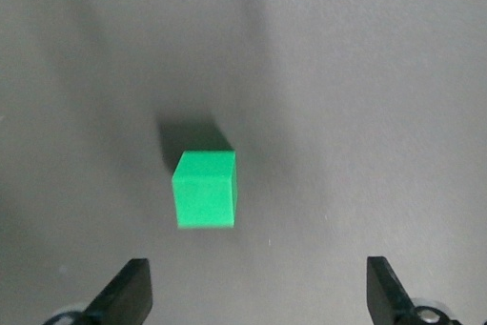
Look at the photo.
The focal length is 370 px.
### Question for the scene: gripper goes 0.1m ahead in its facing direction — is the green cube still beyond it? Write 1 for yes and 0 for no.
0

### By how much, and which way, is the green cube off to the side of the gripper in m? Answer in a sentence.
The side offset from the fingertips to the green cube works out to 0.036m to the left.

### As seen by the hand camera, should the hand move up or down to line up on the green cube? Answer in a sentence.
To line up on the green cube, the camera view shows the gripper should go up.

